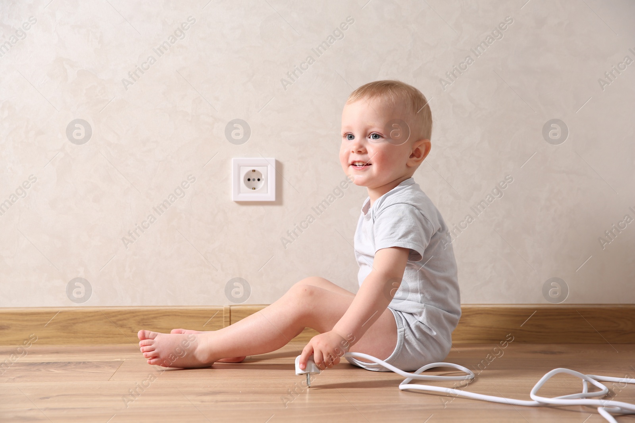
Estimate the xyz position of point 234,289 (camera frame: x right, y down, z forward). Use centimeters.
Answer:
(-19, 18, 105)

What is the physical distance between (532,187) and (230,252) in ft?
2.35

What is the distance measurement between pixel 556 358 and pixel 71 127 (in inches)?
45.0

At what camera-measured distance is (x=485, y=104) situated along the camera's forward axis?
106 cm

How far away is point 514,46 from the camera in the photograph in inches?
41.8

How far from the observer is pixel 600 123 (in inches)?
42.3

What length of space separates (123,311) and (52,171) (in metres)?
0.35

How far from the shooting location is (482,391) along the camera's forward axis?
0.71 meters

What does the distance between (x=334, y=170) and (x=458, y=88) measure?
340mm

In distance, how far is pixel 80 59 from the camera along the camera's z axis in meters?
1.02

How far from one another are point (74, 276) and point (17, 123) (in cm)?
36

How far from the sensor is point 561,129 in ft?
3.51

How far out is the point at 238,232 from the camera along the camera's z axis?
3.43ft

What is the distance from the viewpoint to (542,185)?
107 cm

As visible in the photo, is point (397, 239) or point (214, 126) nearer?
point (397, 239)

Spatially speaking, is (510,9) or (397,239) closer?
(397,239)

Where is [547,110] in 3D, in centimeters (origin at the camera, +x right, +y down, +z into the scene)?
(53, -24, 107)

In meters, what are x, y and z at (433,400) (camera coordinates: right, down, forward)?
(0.17, 0.28, 0.67)

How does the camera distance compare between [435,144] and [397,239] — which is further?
[435,144]

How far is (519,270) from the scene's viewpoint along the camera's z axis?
1078 millimetres

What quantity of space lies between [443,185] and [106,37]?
2.71 feet
